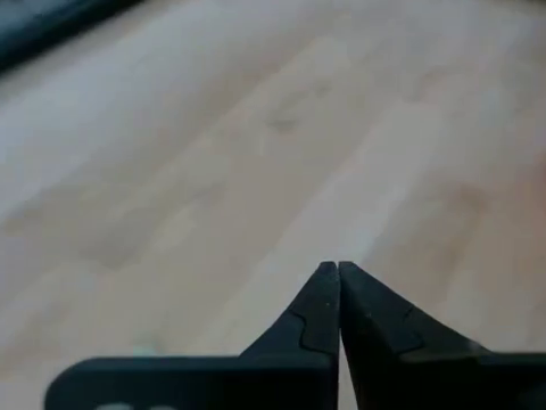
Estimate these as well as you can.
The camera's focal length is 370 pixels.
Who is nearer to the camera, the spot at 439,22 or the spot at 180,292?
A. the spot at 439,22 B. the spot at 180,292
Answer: B.
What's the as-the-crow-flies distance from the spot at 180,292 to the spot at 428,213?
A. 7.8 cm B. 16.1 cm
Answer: B.
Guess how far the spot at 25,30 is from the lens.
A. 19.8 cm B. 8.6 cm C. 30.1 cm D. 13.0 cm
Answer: C.
